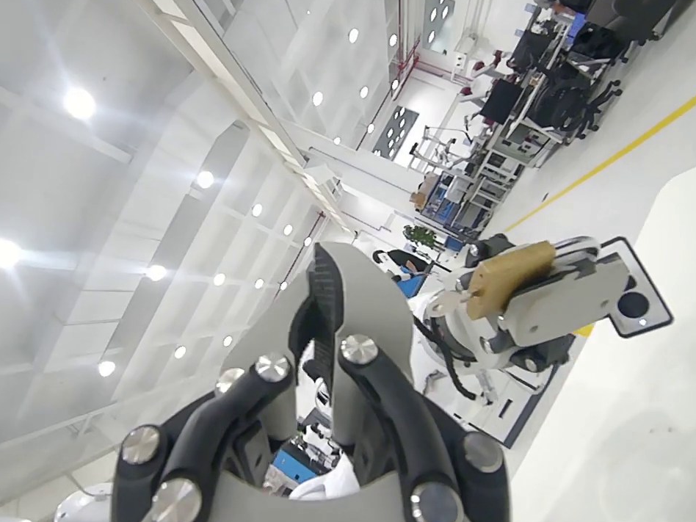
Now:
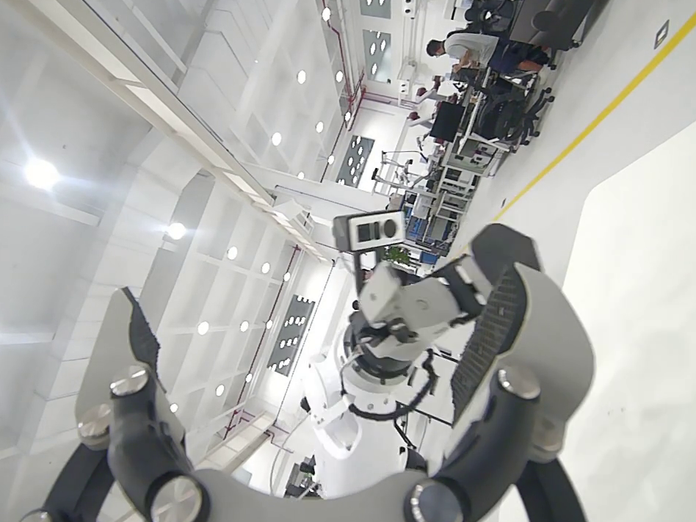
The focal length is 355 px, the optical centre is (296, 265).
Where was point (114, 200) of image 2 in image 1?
[148, 139]
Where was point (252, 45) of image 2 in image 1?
out of view
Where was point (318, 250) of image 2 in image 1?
[342, 220]
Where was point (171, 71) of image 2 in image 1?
[219, 12]
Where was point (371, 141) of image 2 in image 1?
[415, 114]
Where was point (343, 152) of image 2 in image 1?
[385, 122]
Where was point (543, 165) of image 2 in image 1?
[595, 163]
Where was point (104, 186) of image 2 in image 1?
[139, 125]
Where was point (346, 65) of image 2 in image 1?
[402, 29]
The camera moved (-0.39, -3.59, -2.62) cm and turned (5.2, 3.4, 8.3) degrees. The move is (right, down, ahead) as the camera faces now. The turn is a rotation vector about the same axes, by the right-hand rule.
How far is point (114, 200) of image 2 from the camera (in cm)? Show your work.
Same point in image 1: (148, 139)
Lens distortion: small
Corrected for the turn = (148, 139) rotated by (-5.2, -3.4, -8.3) degrees = (112, 195)
Disparity in y = 195 - 200 = -5 px, too small to triangulate
Depth ≈ 328.5 cm
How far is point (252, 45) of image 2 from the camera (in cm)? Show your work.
Same point in image 1: out of view, so can't triangulate
Depth ≈ 416.8 cm
